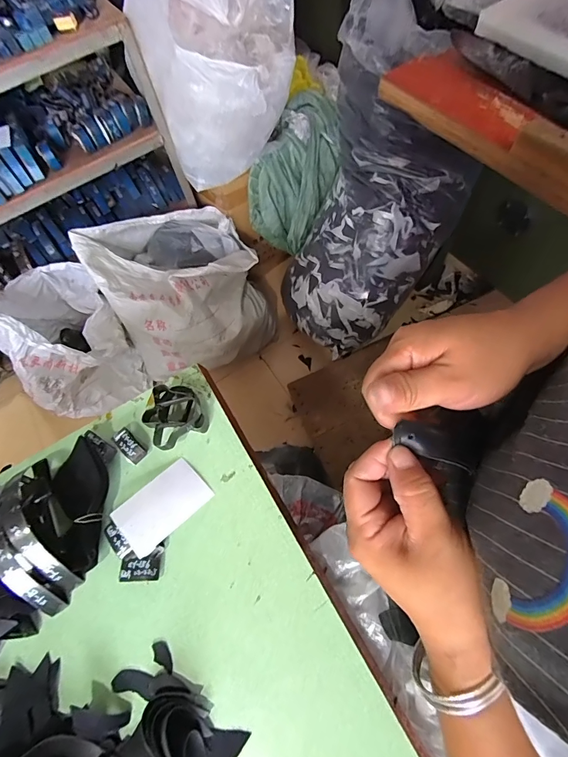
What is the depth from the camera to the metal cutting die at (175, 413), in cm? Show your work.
Opposite edges: (155, 386), (180, 437)
Actual span across the view ~ 11.3 cm
Span in the image = sqrt((180 - 155)**2 + (437 - 386)**2) = 57 px
Focal length ~ 370 px
Depth = focal length * actual span / span in the image = 370 * 11.3 / 57 = 73.4 cm
